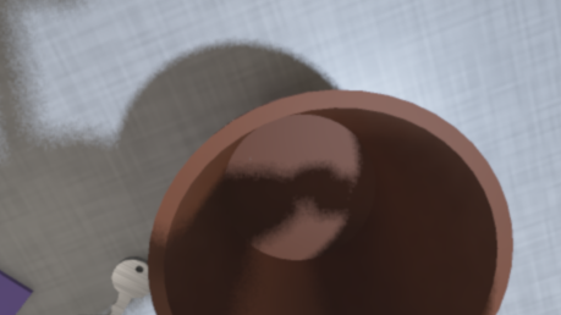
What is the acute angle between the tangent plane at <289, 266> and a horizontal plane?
78 deg
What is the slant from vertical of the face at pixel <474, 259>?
5 deg
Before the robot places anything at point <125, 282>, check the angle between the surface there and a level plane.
0 deg
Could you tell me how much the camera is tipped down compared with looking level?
76 deg
